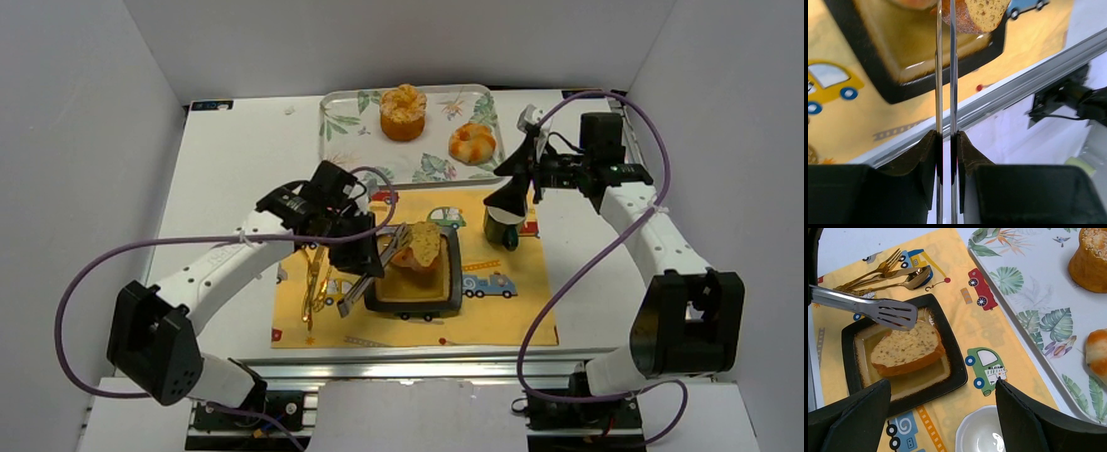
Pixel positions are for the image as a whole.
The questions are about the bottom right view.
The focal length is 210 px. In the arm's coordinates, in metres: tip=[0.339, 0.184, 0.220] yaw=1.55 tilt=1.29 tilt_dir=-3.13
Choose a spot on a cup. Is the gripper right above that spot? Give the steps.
Cup: at (986, 451)
Spot straight below the gripper: (961, 421)
Offset right in the picture ~ 0.034 m
Offset up in the picture ~ -0.044 m
Picture right, in the arm's axes = (cos(yaw), sin(yaw)) = (cos(1.55), sin(1.55)) = (0.021, 1.000)
Picture up, in the arm's axes = (-sin(yaw), cos(yaw)) = (-1.000, 0.021)
Move = offset right * picture right + offset up * picture up = 0.034 * (0.021, 1.000) + (-0.044) * (-1.000, 0.021) = (0.045, 0.033) m
New position = tip + move = (0.339, 0.184) + (0.045, 0.033) = (0.384, 0.217) m
Distance to move = sqrt(0.045**2 + 0.033**2) = 0.056 m
Lined up (within 0.02 m)? 0.056 >= 0.02, so no
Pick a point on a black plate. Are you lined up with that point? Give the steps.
Black plate: at (957, 374)
Spot straight below the gripper: (961, 421)
Offset right in the picture ~ -0.004 m
Offset up in the picture ~ 0.071 m
Picture right, in the arm's axes = (cos(yaw), sin(yaw)) = (cos(1.55), sin(1.55)) = (0.021, 1.000)
Picture up, in the arm's axes = (-sin(yaw), cos(yaw)) = (-1.000, 0.021)
Move = offset right * picture right + offset up * picture up = -0.004 * (0.021, 1.000) + 0.071 * (-1.000, 0.021) = (-0.071, -0.003) m
New position = tip + move = (0.339, 0.184) + (-0.071, -0.003) = (0.268, 0.181) m
Distance to move = sqrt((-0.071)**2 + (-0.003)**2) = 0.071 m
Lined up (within 0.02 m)? 0.071 >= 0.02, so no
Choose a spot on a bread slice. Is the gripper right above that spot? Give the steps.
Bread slice: at (906, 353)
Spot straight below the gripper: (961, 421)
Offset right in the picture ~ -0.073 m
Offset up in the picture ~ 0.084 m
Picture right, in the arm's axes = (cos(yaw), sin(yaw)) = (cos(1.55), sin(1.55)) = (0.021, 1.000)
Picture up, in the arm's axes = (-sin(yaw), cos(yaw)) = (-1.000, 0.021)
Move = offset right * picture right + offset up * picture up = -0.073 * (0.021, 1.000) + 0.084 * (-1.000, 0.021) = (-0.086, -0.071) m
New position = tip + move = (0.339, 0.184) + (-0.086, -0.071) = (0.253, 0.113) m
Distance to move = sqrt((-0.086)**2 + (-0.071)**2) = 0.112 m
Lined up (within 0.02 m)? 0.112 >= 0.02, so no
